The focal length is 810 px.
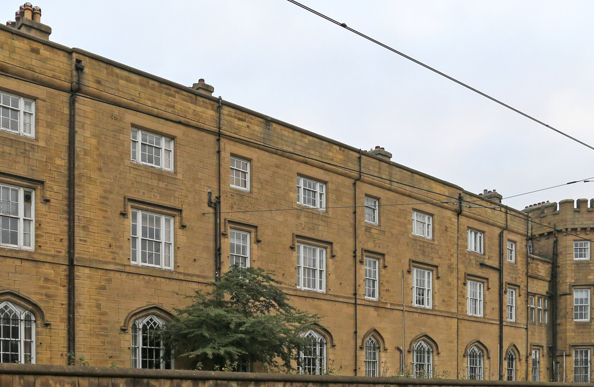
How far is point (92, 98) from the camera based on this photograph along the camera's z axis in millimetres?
25343

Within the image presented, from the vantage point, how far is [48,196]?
23.8m

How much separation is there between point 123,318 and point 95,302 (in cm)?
116

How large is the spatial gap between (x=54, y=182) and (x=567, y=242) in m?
38.8

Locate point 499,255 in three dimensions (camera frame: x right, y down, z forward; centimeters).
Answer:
(1134, 349, 4604)

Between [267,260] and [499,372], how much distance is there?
19656mm

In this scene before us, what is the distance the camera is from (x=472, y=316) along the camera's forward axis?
4301 cm

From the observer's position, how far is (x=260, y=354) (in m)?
24.9

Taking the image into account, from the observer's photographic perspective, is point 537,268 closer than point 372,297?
No

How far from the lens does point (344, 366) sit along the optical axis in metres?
33.7

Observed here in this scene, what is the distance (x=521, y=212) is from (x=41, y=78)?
34.6 m

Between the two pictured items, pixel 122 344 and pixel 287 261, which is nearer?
pixel 122 344

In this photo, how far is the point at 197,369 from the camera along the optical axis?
23.9 metres

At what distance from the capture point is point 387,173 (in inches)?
1490

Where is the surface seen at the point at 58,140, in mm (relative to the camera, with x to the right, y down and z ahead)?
(-7248, -1616, 24376)

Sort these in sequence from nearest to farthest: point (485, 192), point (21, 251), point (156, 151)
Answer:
point (21, 251), point (156, 151), point (485, 192)

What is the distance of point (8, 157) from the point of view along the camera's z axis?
75.8ft

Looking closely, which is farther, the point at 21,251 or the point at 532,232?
the point at 532,232

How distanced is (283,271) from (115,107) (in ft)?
31.5

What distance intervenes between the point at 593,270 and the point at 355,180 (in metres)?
24.2

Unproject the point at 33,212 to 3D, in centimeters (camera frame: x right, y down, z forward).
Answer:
(-779, 57, 2357)

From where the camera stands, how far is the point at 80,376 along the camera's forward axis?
55.9 feet

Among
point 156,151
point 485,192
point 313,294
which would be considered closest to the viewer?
point 156,151
